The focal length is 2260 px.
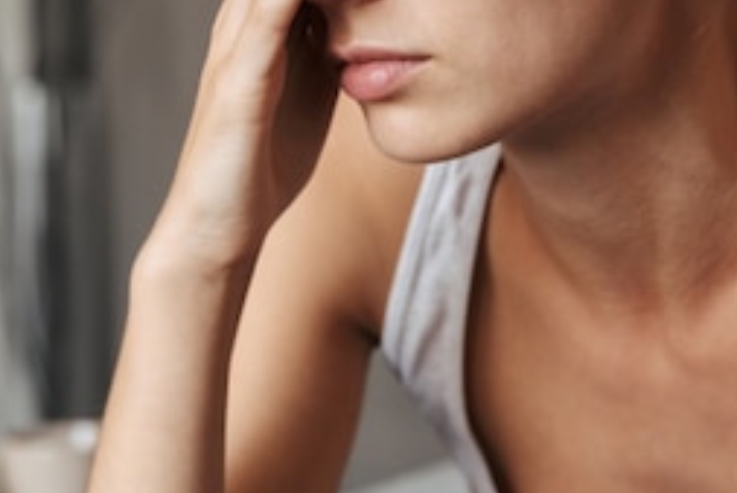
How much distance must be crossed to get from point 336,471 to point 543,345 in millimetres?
148

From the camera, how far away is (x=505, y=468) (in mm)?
1417

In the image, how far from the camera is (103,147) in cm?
393

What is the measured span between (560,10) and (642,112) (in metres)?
0.15

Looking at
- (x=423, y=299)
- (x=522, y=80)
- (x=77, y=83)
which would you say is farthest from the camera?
(x=77, y=83)

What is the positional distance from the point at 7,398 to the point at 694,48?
2913 millimetres

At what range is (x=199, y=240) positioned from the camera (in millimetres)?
1163

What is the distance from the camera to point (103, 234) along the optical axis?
12.9ft

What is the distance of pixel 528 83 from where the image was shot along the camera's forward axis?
115 centimetres

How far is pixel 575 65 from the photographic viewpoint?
1165 mm

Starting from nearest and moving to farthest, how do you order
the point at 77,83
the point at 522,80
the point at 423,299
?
the point at 522,80, the point at 423,299, the point at 77,83

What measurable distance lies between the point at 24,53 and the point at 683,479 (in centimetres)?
287

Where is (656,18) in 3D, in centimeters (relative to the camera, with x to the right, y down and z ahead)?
(16, -12, 124)

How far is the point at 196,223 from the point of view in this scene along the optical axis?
45.9 inches

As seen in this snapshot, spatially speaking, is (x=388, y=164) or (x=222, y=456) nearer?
(x=222, y=456)

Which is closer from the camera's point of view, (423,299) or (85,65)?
(423,299)

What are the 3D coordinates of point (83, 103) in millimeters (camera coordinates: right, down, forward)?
(-499, -249, 3929)

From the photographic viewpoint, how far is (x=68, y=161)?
12.8 ft

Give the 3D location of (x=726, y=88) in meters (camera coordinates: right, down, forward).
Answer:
(0.20, -0.09, 1.29)

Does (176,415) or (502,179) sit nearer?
(176,415)

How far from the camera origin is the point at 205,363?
1160mm

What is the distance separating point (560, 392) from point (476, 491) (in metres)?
0.08

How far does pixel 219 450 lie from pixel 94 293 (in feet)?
9.14
